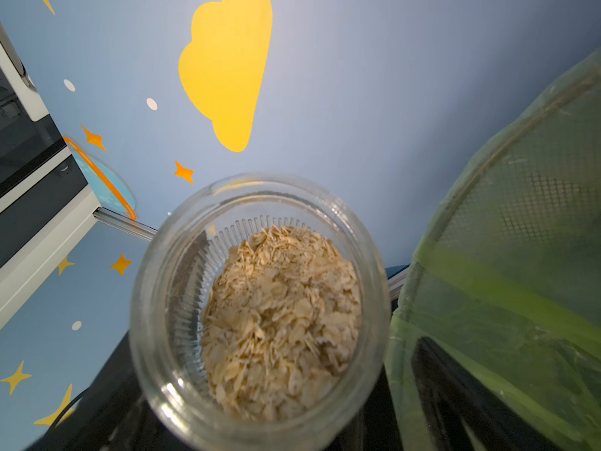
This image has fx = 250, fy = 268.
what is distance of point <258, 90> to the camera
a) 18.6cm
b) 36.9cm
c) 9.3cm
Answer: b)
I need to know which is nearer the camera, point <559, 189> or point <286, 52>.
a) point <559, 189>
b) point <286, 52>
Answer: a)
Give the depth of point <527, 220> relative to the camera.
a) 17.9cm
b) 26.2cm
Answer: a)
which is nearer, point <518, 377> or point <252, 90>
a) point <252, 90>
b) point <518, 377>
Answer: b)
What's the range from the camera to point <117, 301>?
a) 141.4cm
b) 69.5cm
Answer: b)
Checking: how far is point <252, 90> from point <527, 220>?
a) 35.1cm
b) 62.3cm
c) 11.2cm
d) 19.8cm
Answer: a)
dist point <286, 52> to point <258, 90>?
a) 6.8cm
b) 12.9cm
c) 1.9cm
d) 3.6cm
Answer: a)
